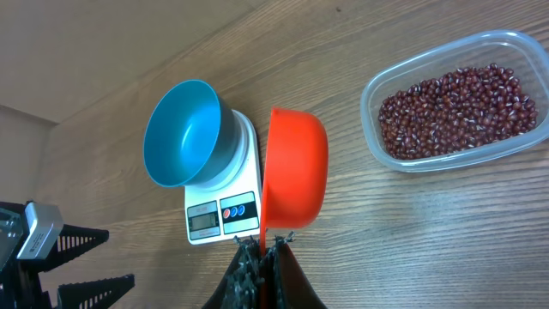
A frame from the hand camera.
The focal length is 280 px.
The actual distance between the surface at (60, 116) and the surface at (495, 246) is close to 1.10 meters.
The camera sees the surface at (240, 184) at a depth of 0.43 meters.
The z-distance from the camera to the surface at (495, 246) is 0.27 meters.
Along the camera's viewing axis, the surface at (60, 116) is 0.88 meters out.
